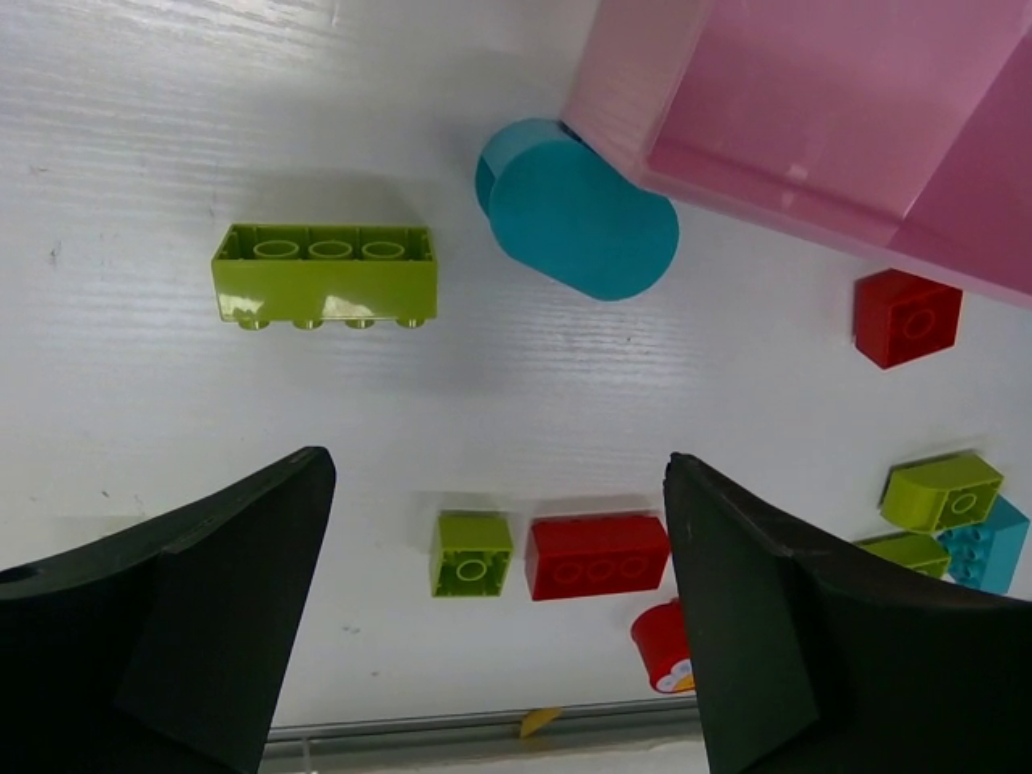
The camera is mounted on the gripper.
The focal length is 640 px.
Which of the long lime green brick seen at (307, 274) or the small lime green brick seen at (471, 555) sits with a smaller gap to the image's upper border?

The long lime green brick

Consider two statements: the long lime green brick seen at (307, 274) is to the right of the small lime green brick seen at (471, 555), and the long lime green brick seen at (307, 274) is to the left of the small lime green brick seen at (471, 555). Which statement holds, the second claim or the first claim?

The second claim

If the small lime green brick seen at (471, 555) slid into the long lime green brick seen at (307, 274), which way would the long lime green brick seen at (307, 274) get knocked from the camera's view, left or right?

Left

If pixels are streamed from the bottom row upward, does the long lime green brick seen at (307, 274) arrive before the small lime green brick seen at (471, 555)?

No

